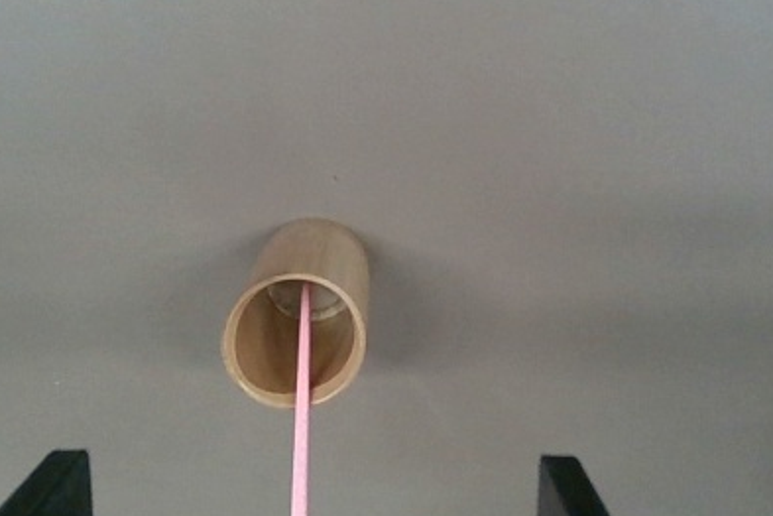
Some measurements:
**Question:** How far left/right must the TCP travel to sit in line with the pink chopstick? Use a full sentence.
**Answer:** The lateral shift required before the jaws line up with the pink chopstick is 2.9 centimetres to the left.

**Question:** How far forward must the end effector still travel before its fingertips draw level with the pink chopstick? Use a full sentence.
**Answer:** The along-axis distance from the fingertips to the pink chopstick works out to 30.6 centimetres.

